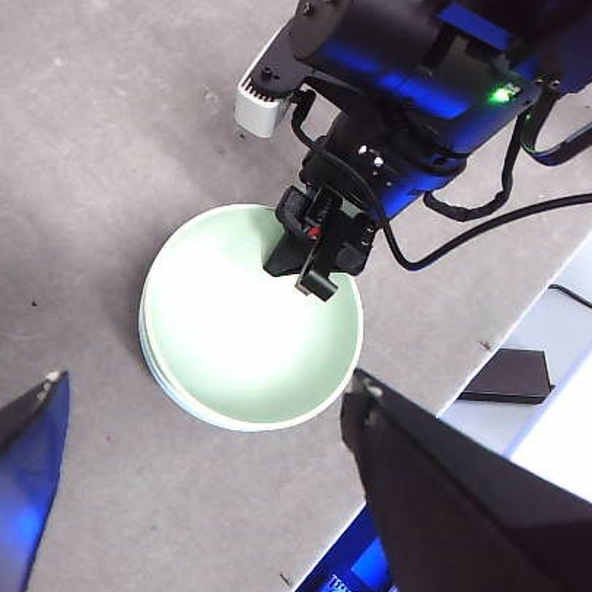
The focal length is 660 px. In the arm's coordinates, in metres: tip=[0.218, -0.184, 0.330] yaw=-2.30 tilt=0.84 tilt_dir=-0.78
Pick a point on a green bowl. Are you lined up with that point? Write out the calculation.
Green bowl: at (248, 353)
Going straight down, the gripper lands at: (184, 539)
Offset right in the image ≈ 0.042 m
Offset up in the image ≈ 0.114 m
Image right, in the arm's axes = (cos(yaw), sin(yaw)) = (cos(-2.30), sin(-2.30)) = (-0.666, -0.746)
Image up, in the arm's axes = (-sin(yaw), cos(yaw)) = (0.746, -0.666)
Move = offset right × image right + offset up × image up = 0.042 × (-0.666, -0.746) + 0.114 × (0.746, -0.666) = (0.057, -0.107) m
Goal = tip + move = (0.218, -0.184) + (0.057, -0.107) = (0.275, -0.291) m
Length of the move = √(0.057² + (-0.107)²) = 0.121 m
Lined up (within 0.02 m)? 0.121 ≥ 0.02, so no
